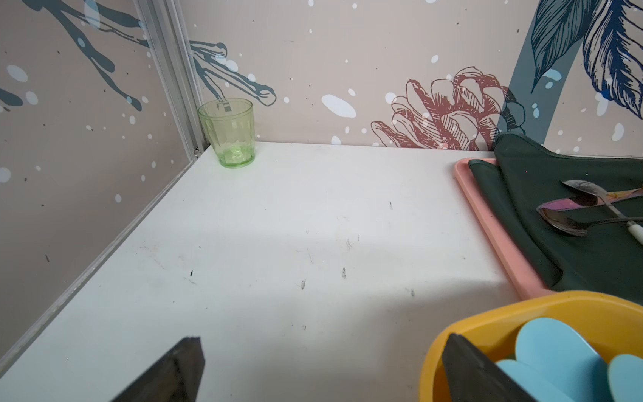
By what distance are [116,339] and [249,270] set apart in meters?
0.109

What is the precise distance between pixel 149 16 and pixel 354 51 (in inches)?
11.99

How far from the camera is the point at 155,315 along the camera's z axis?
21.3 centimetres

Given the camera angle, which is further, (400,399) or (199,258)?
(199,258)

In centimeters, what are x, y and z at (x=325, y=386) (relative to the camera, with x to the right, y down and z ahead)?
(0.3, 11.6, 17.1)

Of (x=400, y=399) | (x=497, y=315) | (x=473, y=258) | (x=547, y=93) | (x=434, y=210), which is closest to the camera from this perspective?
(x=497, y=315)

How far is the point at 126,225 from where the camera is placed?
354 mm

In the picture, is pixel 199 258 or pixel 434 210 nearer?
pixel 199 258

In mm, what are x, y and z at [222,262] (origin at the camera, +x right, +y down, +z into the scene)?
(-99, 57, 254)

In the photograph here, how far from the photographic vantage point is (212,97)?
0.465 m

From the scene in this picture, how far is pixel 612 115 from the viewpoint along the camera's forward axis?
1.395ft

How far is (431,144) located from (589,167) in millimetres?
216

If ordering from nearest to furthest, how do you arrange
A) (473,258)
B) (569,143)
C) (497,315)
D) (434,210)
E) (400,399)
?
1. (497,315)
2. (400,399)
3. (473,258)
4. (434,210)
5. (569,143)

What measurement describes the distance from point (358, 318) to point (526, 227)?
0.207m

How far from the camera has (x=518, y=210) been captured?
28.6 cm

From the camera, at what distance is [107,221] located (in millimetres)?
329

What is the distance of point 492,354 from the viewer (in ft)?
0.479

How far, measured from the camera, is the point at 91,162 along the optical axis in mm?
309

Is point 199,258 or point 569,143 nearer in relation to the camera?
point 199,258

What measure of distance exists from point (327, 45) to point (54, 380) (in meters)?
0.466

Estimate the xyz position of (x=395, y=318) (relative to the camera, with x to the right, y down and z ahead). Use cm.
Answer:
(6.0, 9.0, 20.8)

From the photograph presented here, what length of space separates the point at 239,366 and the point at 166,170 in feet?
1.177

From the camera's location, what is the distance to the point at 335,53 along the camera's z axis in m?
0.417
